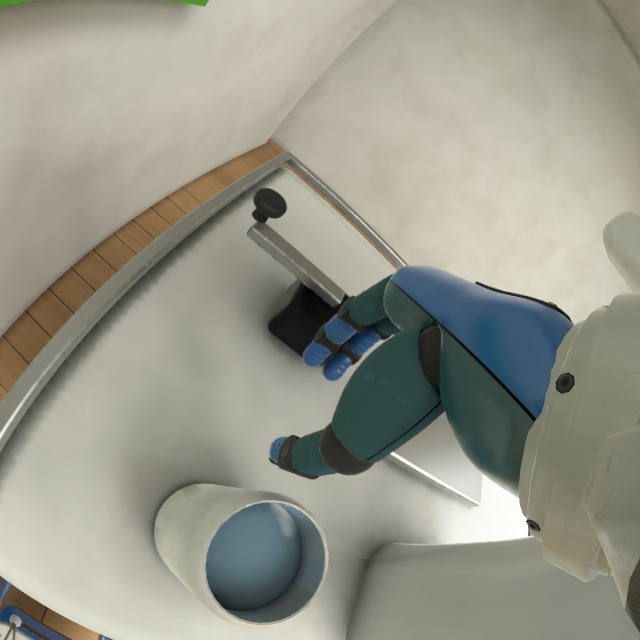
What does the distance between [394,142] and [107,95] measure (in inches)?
82.99

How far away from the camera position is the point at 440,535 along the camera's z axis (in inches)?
11.89

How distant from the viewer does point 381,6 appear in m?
1.157

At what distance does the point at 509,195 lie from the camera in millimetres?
2027

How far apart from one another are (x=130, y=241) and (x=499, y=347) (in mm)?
1431

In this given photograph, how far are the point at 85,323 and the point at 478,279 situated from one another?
3.019m

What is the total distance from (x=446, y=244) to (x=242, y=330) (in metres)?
2.650

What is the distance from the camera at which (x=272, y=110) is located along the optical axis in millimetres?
1652

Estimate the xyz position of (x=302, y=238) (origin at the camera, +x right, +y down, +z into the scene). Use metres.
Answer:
(-0.022, -0.104, 0.380)

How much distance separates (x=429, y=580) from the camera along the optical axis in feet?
0.560

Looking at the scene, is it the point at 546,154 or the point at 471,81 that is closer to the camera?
the point at 471,81

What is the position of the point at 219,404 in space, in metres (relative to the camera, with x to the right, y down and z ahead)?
(-0.077, 0.065, 0.220)

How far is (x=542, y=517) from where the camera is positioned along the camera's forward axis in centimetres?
3.8

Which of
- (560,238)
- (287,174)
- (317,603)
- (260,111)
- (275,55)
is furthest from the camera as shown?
(560,238)

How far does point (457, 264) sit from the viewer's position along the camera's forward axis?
261.9 centimetres

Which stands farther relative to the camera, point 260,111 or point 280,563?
point 260,111

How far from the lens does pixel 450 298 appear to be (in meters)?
0.085

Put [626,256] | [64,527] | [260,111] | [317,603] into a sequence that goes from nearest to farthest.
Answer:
[64,527] → [317,603] → [626,256] → [260,111]

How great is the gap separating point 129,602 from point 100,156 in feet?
3.282

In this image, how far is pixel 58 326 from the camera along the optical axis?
81.0cm

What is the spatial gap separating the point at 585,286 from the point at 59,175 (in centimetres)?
374.6

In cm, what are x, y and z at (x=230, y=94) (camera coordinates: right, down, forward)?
(-38.6, -97.4, 103.2)

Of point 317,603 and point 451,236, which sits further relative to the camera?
point 451,236
